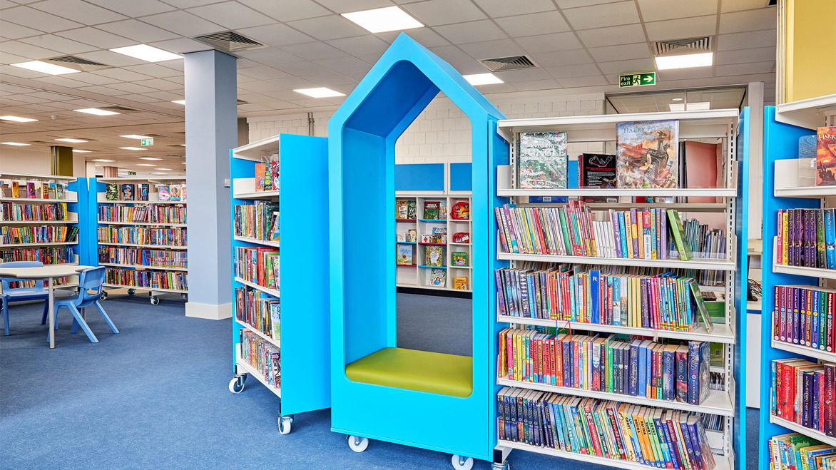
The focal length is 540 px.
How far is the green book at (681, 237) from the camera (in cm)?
249.2
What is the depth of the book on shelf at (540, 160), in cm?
275.8
